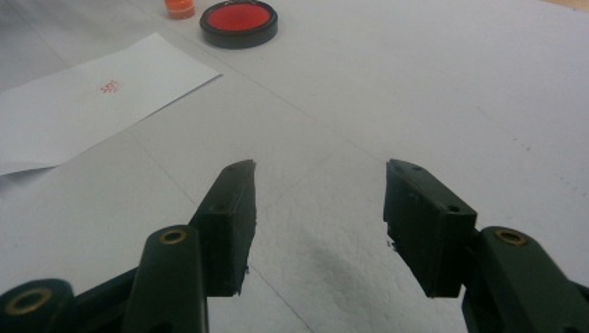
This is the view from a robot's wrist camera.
Q: farther from camera: the point at (206, 117) or the point at (95, 35)?
A: point at (95, 35)
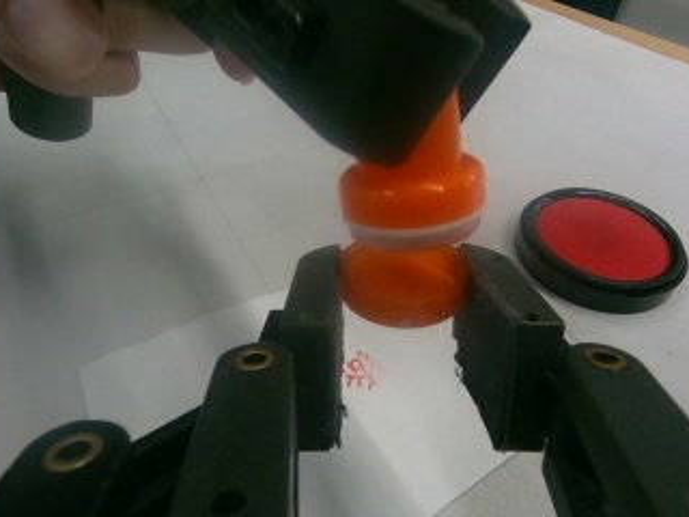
Q: farther from camera: the point at (115, 479) or the point at (438, 360)?
A: point at (438, 360)
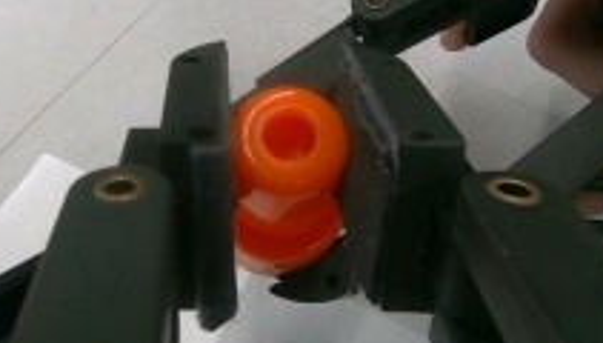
Q: farther from camera: the point at (52, 87) or the point at (390, 287)?
A: point at (52, 87)
